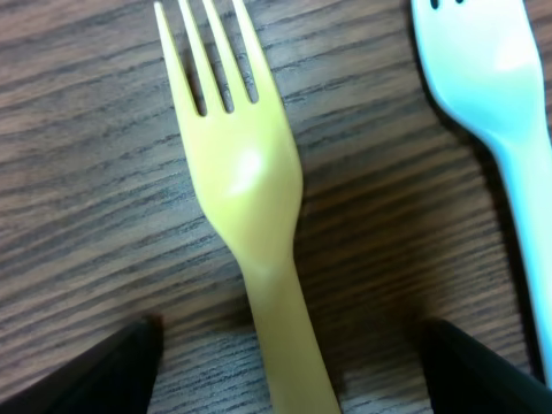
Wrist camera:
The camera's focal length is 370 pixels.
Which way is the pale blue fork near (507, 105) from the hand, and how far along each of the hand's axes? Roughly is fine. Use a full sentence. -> To bring the fingertips to the pale blue fork near (507, 105), the gripper must move 5 cm right, 6 cm up and 1 cm forward.
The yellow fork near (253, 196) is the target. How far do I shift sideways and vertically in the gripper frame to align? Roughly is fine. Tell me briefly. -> Move the gripper 1 cm left and 4 cm up.
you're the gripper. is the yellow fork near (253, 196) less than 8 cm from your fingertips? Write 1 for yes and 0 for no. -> 1
